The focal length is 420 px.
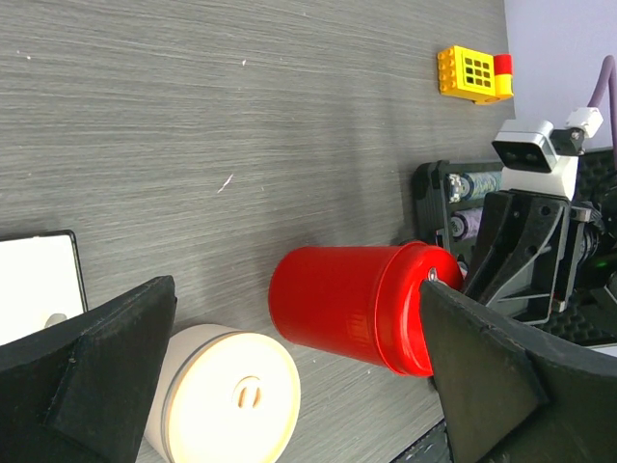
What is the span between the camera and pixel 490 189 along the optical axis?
0.601 m

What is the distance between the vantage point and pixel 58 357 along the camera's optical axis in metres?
0.078

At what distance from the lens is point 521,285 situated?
1.044 ft

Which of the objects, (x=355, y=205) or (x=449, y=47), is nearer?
(x=355, y=205)

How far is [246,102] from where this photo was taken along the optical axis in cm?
41.0

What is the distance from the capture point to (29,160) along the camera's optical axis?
0.288 meters

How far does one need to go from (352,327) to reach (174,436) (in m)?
0.152

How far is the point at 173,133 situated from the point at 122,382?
291mm

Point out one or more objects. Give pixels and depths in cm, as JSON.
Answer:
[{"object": "red canister", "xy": [347, 304], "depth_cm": 34.1}]

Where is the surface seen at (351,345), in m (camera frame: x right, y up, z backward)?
(0.035, -0.094, -0.343)

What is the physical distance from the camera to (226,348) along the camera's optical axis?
30.4cm

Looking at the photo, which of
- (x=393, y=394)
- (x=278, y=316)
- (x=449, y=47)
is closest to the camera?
(x=278, y=316)

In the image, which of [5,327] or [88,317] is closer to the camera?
[88,317]

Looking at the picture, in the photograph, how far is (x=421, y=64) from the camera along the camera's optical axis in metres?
0.616

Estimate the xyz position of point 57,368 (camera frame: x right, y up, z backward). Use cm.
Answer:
(-4.7, -2.6, -7.7)

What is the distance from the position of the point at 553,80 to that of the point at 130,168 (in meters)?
0.798

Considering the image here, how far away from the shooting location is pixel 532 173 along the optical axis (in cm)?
33.5

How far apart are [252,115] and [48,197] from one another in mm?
199
